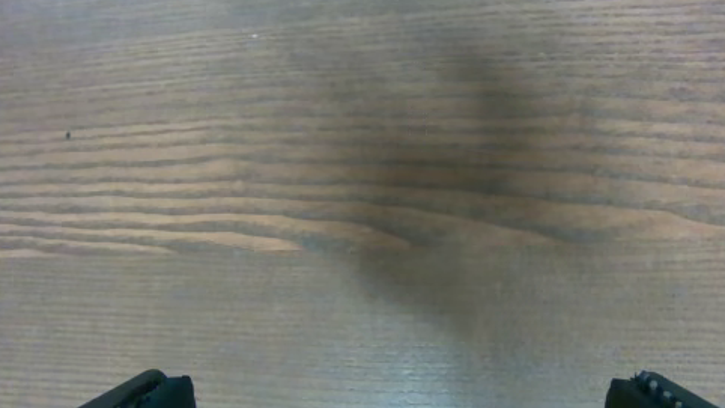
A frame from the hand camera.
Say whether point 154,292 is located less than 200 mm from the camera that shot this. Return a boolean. False
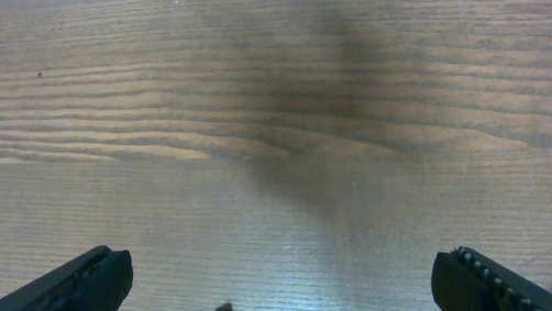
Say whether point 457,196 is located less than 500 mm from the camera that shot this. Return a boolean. True
